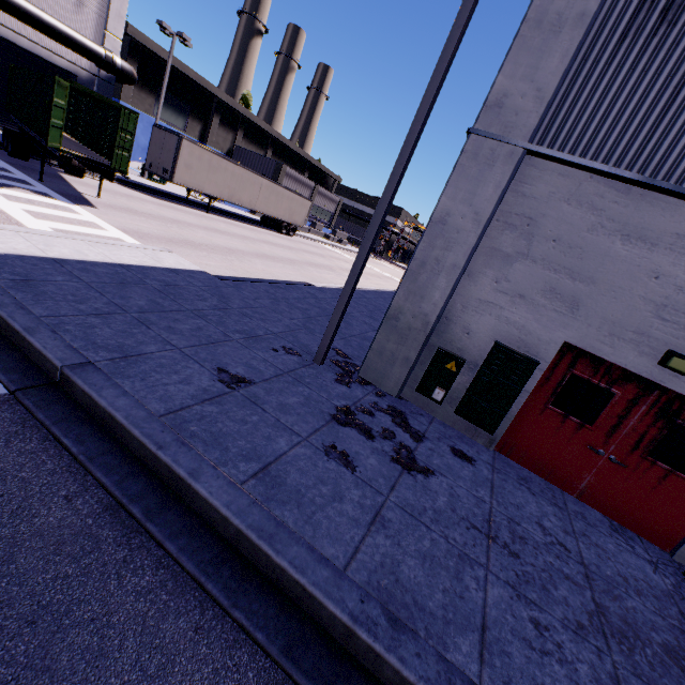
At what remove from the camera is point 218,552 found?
2918mm

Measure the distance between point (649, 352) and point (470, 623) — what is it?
4.91 metres

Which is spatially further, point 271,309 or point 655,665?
point 271,309

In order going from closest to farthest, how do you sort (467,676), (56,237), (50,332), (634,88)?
(467,676)
(50,332)
(634,88)
(56,237)

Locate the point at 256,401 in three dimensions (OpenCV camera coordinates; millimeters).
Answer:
(-1220, 841, 4852)

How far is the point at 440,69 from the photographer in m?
5.35

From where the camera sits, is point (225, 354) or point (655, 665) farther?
point (225, 354)

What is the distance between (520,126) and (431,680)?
23.0 feet

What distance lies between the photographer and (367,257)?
6.32 m

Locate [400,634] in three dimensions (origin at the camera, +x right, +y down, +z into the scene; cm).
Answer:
(46, 228, 268)

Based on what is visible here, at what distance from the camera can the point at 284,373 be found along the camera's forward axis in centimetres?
601

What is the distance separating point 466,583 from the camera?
3.41 meters

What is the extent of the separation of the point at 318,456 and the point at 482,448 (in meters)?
3.65

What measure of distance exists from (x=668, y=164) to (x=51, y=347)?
8.71 meters

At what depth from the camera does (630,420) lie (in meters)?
5.63

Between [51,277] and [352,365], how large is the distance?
18.7 feet

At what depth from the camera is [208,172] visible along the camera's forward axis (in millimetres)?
22859

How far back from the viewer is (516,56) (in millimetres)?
5438

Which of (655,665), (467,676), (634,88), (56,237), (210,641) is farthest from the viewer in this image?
(56,237)

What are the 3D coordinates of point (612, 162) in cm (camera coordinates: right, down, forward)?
(415, -277, 525)

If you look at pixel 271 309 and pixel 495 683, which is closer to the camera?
pixel 495 683

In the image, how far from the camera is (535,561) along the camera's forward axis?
4.13 metres

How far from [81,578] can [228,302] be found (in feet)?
21.0
